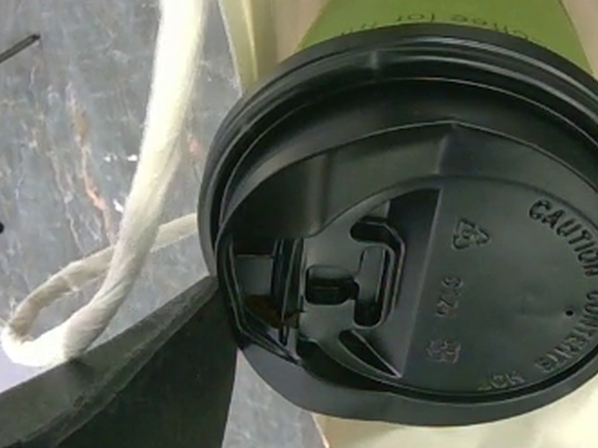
- the spot at column 588, row 347 distance from viewpoint: 0.140 m
- the spot at column 588, row 347 → the spot at column 74, row 416 length: 0.092 m
- dist the spot at column 116, row 400 to the spot at column 300, row 300: 0.052 m
- farthest of the spot at column 492, row 271 and the spot at column 116, row 400: The spot at column 492, row 271
